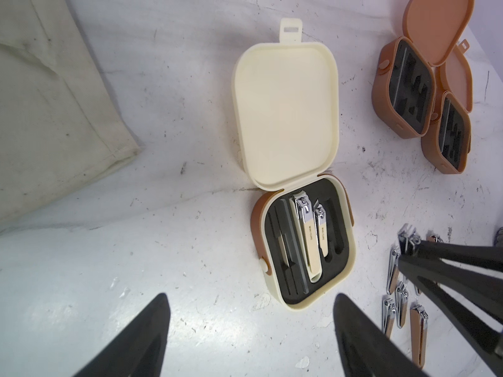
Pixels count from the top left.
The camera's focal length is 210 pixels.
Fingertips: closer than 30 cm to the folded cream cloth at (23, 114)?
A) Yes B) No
A
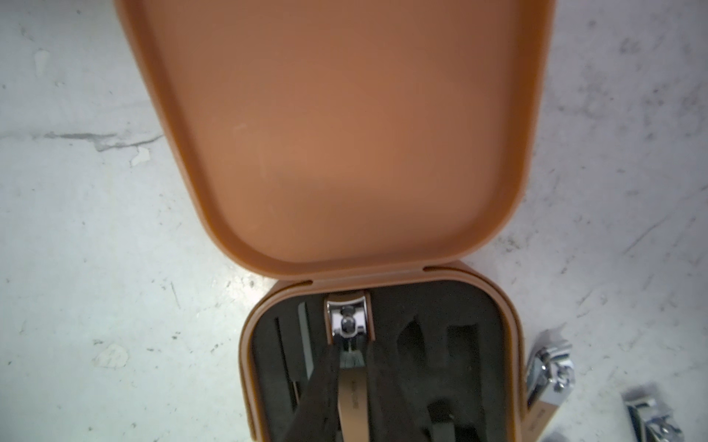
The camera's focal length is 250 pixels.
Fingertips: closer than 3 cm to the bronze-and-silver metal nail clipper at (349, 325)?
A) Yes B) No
A
